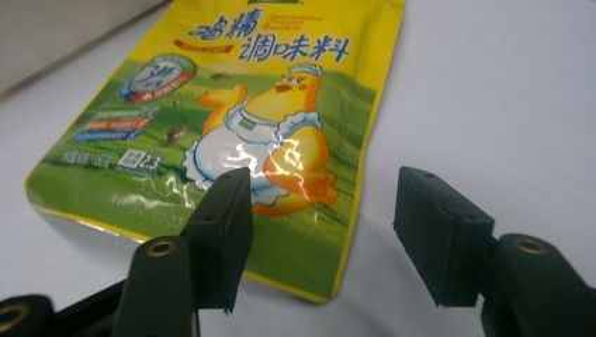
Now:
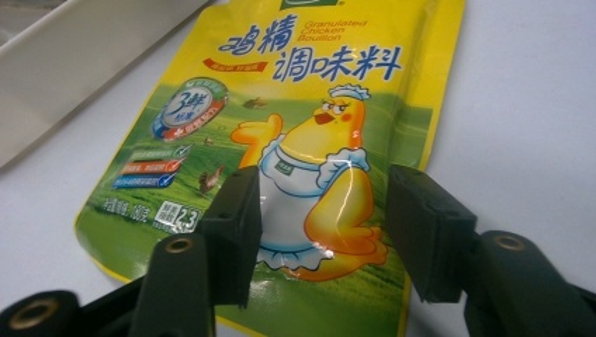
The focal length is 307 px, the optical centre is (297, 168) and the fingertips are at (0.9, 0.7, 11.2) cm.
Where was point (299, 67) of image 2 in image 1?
[263, 50]
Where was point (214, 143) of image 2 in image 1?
[182, 105]
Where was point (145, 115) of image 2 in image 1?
[111, 85]
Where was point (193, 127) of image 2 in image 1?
[162, 92]
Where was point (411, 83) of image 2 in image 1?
[358, 68]
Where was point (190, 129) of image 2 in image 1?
[159, 94]
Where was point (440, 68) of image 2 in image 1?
[382, 61]
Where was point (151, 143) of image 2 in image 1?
[117, 105]
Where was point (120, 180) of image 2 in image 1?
[82, 135]
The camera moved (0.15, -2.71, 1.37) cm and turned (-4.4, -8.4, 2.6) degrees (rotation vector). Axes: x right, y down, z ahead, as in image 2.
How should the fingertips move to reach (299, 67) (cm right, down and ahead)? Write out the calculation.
Same point in image 1: (263, 50)
Lens distortion: small
Without the rotation = (263, 50) rotated by (4.4, 8.4, -2.6) degrees = (302, 24)
Disparity in y = 24 - 67 = -43 px
Pixels from centre = 24 - 168 = -144 px
Depth = (focal length × move down - pixels from centre × move ahead) / disparity = (307 × (-2.71) - (-144) × 1.37) / (-43) = (-831.97 - (-197.28)) / (-43) = -634.69 / (-43) = 14.8 cm
Right of the camera = (x - centre x) × depth / focal length = (299 - 297) × 14.8 / 307 = 0.1 cm
Down from the camera = (y - centre y) × depth / focal length = (67 - 168) × 14.8 / 307 = -4.9 cm
Offset = (right, down, depth) - fingertips = (0.1, -4.9, 14.8) - (0.9, 0.7, 11.2) = (-0.8, -5.6, 3.6) cm
Is that point where the fingertips would close? no
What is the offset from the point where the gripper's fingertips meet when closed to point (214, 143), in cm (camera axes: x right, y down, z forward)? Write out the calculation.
Same point in image 1: (182, 105)
Lens distortion: small
Without the rotation = (182, 105) rotated by (4.4, 8.4, -2.6) degrees = (226, 87)
Disparity in y = 87 - 143 = -56 px
Pixels from centre = 87 - 168 = -81 px
Depth = (focal length × move down - pixels from centre × move ahead) / disparity = (307 × (-2.71) - (-81) × 1.37) / (-56) = (-831.97 - (-110.97)) / (-56) = -721 / (-56) = 12.9 cm
Right of the camera = (x - centre x) × depth / focal length = (214 - 297) × 12.9 / 307 = -3.5 cm
Down from the camera = (y - centre y) × depth / focal length = (143 - 168) × 12.9 / 307 = -1.1 cm
Offset = (right, down, depth) - fingertips = (-3.5, -1.1, 12.9) - (0.9, 0.7, 11.2) = (-4.4, -1.8, 1.7) cm
Is that point where the fingertips would close? no
